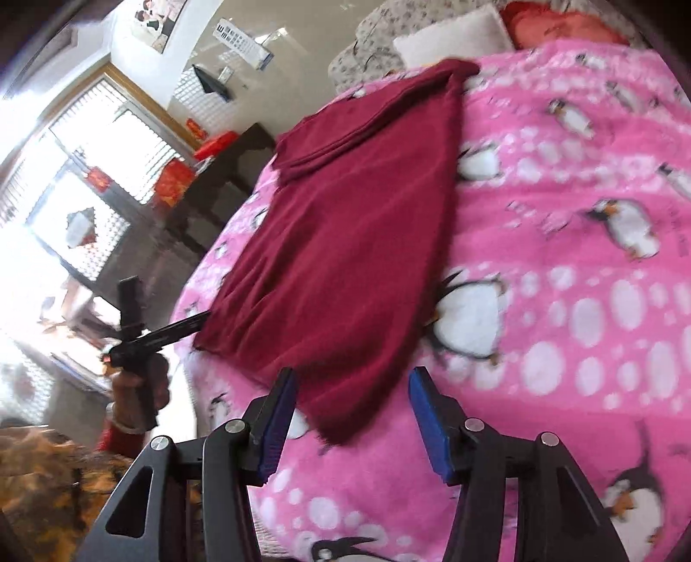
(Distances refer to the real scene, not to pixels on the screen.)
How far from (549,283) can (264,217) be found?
0.415 meters

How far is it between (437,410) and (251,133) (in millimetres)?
2111

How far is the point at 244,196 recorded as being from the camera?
7.932 feet

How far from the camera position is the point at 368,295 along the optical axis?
16.6cm

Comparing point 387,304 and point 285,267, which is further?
point 285,267

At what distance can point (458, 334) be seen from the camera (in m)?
0.123

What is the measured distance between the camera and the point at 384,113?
0.862 ft

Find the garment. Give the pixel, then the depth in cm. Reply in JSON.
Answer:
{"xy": [346, 242], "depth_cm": 19.8}

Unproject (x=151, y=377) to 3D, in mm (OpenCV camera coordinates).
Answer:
(-257, 92, 274)

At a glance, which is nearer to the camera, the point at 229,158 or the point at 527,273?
the point at 527,273

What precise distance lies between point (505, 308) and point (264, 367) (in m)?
0.177

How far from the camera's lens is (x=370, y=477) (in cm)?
10.9

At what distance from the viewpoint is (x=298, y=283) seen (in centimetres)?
22.4

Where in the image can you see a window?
[65, 182]

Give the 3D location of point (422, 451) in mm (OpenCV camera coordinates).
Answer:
(33, 64, 103)

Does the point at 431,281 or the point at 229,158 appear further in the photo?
the point at 229,158

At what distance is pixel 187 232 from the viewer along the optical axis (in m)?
1.979

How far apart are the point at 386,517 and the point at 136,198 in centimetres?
270.1

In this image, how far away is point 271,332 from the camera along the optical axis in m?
0.221
